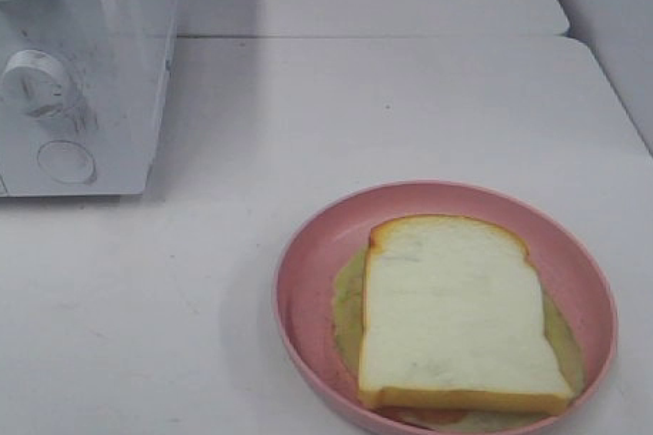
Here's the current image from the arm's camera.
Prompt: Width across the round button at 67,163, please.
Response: About 1.4 inches.

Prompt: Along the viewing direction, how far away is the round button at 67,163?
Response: About 18.9 inches.

